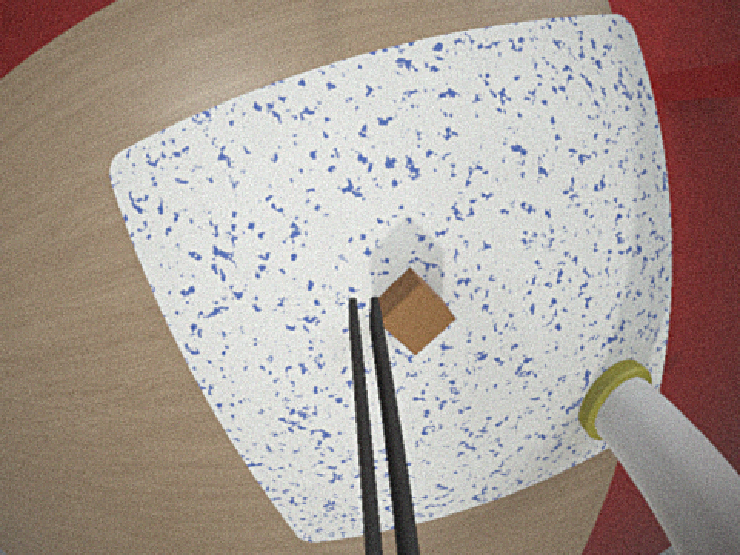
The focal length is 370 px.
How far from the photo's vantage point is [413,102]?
0.726 feet

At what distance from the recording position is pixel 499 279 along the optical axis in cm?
26.5

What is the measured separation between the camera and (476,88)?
22.1 centimetres

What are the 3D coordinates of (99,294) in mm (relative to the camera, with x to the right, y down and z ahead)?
(-220, 18, 243)

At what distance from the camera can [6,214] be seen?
21.2 centimetres

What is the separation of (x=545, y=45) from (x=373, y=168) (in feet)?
0.540

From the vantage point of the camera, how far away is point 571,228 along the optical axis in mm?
258

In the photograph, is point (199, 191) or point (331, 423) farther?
point (331, 423)

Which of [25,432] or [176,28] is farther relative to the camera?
[25,432]

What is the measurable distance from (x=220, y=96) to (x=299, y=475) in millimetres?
331

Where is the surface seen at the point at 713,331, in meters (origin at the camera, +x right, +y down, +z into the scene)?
(1.901, 0.339, 1.402)

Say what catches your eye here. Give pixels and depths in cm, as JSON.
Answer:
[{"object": "block", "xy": [414, 311], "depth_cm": 22.7}]

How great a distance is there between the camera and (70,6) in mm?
721

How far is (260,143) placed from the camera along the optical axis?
0.221m

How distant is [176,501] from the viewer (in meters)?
0.324

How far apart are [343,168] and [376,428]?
0.213 metres

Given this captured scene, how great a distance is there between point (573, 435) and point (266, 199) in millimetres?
378
